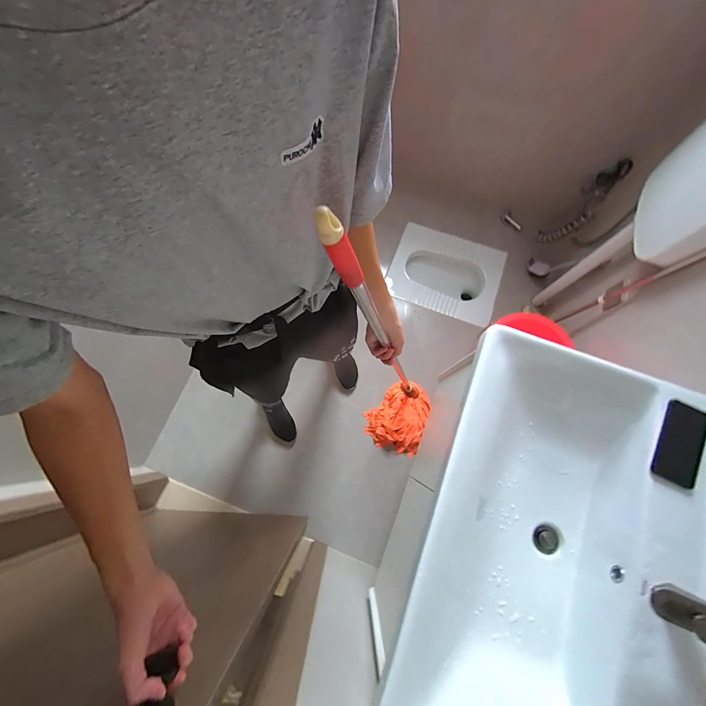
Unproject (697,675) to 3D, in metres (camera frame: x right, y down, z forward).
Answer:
(0.579, 0.542, 0.552)

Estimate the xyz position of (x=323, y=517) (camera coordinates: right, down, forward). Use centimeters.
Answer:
(-12.7, 70.4, 136.7)

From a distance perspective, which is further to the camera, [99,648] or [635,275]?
[635,275]

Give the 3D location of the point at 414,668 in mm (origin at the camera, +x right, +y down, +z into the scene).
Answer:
(106, 549, 561)

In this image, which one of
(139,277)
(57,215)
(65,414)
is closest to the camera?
(57,215)

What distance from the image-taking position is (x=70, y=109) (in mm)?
162

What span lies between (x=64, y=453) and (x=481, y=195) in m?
2.177

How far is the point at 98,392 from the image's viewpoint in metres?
0.373

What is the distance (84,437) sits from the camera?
35.8 cm

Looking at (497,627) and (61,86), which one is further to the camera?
(497,627)

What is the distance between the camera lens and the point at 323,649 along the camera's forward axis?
1079mm

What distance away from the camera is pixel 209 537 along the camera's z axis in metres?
1.141

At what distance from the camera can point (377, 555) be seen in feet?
4.263

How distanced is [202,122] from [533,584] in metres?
0.958

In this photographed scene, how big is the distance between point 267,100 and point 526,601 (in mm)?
947

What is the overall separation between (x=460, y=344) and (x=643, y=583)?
1077 millimetres

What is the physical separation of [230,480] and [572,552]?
1.191 metres

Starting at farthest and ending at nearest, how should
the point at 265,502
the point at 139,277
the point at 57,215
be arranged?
the point at 265,502 > the point at 139,277 > the point at 57,215

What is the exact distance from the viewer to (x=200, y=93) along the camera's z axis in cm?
19.3

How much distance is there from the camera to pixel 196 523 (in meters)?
1.145

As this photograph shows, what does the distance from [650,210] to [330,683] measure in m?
1.757

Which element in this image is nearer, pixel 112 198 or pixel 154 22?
pixel 154 22

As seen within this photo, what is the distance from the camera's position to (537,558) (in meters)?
0.730
